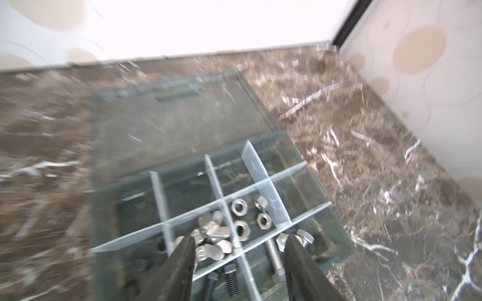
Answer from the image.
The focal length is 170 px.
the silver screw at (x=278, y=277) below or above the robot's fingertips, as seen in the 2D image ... below
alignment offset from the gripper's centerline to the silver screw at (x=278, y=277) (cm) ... right: 5.4, down: 15.0
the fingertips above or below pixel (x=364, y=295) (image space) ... above
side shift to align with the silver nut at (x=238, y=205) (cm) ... right: 0.2
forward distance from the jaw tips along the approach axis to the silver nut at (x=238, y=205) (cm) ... 14.8
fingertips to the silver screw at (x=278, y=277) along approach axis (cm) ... 6.6
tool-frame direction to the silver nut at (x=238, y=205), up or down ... down
